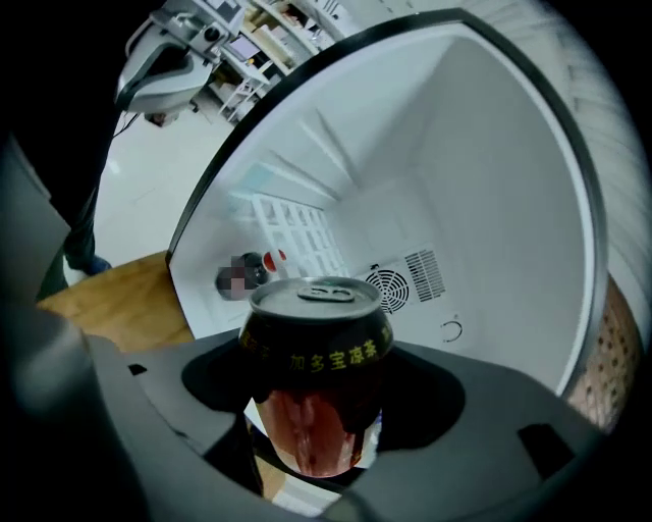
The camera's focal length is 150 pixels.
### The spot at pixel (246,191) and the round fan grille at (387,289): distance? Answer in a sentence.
Taking depth into account, the spot at pixel (246,191) and the round fan grille at (387,289) are 275 millimeters apart.

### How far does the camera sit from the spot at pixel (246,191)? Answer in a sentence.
Judging by eye, the spot at pixel (246,191) is 124 millimeters from the camera.

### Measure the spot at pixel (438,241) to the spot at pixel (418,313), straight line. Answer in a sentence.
The Euclidean distance from the spot at pixel (438,241) to the spot at pixel (418,313) measures 144 millimeters.

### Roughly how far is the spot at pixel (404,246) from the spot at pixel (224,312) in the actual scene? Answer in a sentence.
The spot at pixel (404,246) and the spot at pixel (224,312) sit about 358 millimeters from each other.

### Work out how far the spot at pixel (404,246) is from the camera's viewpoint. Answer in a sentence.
In this image, the depth of the spot at pixel (404,246) is roughly 260 millimeters.

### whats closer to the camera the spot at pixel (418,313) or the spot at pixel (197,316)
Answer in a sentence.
Comparing the spot at pixel (418,313) and the spot at pixel (197,316), the smaller distance from the camera belongs to the spot at pixel (197,316).

